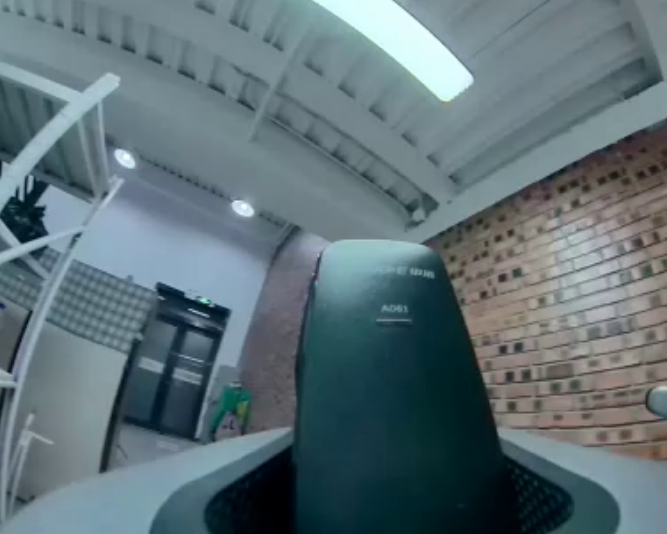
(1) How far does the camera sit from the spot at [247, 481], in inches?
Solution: 2.6
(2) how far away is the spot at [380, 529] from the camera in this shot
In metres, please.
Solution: 0.052
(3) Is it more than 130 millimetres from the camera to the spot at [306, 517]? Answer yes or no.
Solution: no
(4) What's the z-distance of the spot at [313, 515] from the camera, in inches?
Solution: 2.3
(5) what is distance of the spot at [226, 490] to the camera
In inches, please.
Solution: 2.3
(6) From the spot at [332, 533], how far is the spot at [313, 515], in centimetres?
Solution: 0.7
